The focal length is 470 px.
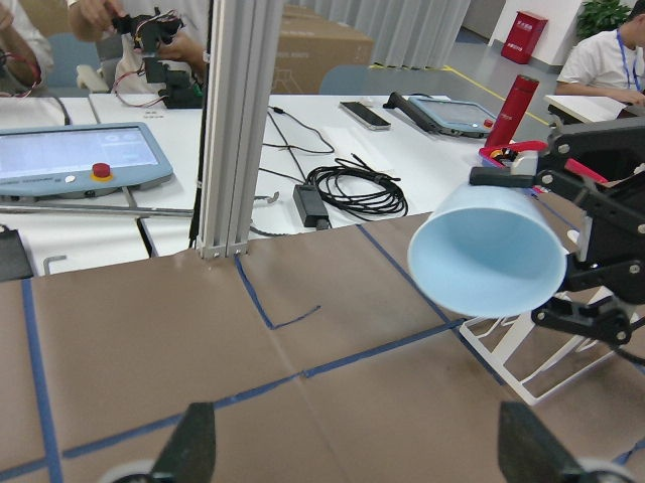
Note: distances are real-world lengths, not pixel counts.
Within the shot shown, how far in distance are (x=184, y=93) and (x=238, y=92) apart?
0.743 meters

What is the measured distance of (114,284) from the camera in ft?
1.869

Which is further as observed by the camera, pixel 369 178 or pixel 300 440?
pixel 369 178

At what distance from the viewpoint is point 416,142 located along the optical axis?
1321 millimetres

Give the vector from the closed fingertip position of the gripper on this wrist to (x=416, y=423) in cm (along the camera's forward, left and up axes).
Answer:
(35.8, -8.9, -14.2)

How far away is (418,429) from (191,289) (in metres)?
0.318

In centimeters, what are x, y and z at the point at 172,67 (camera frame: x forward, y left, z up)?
(114.5, 37.3, 43.1)

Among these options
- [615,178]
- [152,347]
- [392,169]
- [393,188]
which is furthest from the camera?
[392,169]

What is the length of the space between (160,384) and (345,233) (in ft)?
1.261

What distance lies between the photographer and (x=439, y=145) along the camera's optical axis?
133.9cm

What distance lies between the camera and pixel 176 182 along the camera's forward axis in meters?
0.898

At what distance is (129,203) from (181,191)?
0.331 ft

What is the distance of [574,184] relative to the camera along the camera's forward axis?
1.059 ft

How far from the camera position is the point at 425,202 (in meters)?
1.065

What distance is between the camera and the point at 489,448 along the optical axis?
1.691ft

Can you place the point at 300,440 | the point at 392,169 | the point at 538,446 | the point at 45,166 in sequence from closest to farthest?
the point at 538,446
the point at 300,440
the point at 45,166
the point at 392,169

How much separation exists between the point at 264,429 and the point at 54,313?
26.7 centimetres

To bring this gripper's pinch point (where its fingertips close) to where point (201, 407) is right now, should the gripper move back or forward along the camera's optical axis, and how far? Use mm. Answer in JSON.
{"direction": "back", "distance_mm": 22}

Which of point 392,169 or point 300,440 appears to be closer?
point 300,440

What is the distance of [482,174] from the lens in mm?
360

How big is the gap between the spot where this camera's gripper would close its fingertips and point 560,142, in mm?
243

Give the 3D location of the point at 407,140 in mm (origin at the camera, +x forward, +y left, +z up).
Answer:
(1314, -232, 290)

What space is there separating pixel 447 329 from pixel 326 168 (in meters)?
0.521

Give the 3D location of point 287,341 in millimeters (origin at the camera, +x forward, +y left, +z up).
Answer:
(565, 45, -119)

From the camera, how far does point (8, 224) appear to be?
70.6 cm

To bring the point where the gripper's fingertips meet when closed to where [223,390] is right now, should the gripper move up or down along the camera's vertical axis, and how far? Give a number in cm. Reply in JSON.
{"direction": "down", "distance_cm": 9.9}
